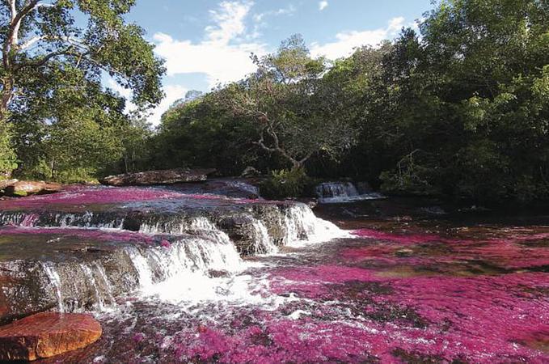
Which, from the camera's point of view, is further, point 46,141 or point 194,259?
point 46,141

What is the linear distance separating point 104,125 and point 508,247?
18.0 m

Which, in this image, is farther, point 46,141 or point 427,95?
point 46,141

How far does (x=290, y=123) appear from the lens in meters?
24.1

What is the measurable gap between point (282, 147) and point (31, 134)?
57.6ft

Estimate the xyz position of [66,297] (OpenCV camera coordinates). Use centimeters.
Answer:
(-334, 185, 579)

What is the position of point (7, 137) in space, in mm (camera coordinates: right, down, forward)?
(-12258, -2024, 16531)

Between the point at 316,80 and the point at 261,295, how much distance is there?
68.3 feet

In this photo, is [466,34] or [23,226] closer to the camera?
[23,226]

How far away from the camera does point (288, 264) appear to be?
340 inches

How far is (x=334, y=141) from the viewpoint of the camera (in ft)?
74.2

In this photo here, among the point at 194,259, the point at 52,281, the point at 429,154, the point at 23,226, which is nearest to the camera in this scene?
the point at 52,281

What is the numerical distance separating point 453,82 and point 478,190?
5.42m

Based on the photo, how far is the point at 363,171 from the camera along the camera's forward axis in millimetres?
26953

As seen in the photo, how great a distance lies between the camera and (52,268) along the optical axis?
19.4 feet

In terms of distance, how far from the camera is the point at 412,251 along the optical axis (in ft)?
31.2

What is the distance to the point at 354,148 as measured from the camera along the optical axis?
25.6 meters

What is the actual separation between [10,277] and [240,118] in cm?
2552

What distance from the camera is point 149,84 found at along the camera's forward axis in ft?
53.4

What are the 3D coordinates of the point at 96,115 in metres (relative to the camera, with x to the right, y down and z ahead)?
(-8.43, -3.16, 17.06)

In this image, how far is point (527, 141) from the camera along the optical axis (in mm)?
15641

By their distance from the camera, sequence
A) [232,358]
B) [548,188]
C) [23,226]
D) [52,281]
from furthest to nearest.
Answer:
1. [548,188]
2. [23,226]
3. [52,281]
4. [232,358]

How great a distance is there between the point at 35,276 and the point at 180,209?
5880 millimetres
